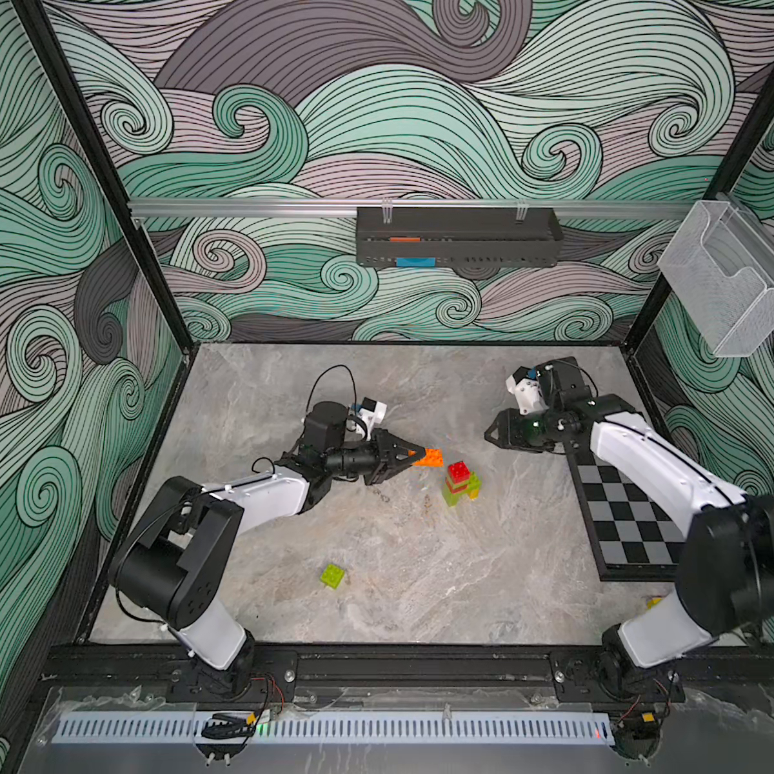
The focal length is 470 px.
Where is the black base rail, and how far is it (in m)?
(736, 675), 0.760 m
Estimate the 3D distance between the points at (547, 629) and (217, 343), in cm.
101.2
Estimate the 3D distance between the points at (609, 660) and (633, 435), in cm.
33.6
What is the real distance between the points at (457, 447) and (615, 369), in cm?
48.0
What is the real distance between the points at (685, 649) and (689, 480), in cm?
21.6
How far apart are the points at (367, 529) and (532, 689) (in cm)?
37.5
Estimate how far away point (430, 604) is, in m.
0.824
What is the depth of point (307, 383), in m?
1.168
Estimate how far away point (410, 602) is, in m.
0.827
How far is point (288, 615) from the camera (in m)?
0.814
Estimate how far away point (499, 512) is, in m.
0.938
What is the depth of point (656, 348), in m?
1.170
